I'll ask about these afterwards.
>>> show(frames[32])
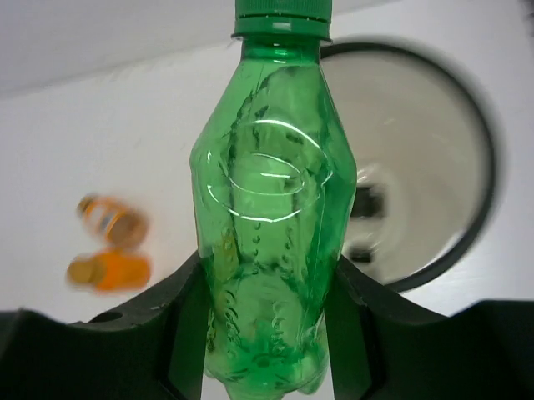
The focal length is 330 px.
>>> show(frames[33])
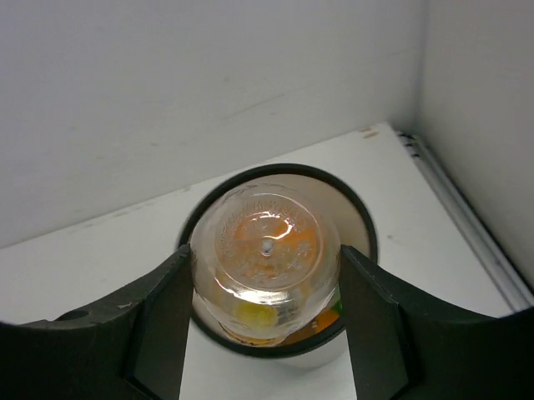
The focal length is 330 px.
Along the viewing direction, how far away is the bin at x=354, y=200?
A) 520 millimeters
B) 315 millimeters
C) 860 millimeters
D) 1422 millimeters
B
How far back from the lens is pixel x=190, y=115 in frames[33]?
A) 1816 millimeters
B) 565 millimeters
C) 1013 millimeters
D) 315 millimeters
B
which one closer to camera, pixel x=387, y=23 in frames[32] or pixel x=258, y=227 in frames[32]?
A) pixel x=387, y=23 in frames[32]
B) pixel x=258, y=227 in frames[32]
B
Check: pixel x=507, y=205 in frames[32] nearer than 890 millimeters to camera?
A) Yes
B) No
A
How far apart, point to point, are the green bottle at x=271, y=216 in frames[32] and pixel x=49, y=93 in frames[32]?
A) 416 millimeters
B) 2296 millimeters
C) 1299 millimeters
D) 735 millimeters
D
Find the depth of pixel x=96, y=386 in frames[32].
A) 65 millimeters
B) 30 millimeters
B
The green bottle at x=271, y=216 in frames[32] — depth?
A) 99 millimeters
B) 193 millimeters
A
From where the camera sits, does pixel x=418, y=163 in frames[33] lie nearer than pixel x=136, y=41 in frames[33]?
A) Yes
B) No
B
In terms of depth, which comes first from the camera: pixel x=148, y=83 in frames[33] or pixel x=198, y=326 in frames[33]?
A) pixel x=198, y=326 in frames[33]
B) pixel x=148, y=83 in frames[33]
A
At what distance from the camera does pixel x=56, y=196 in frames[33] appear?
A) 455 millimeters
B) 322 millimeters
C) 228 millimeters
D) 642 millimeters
D
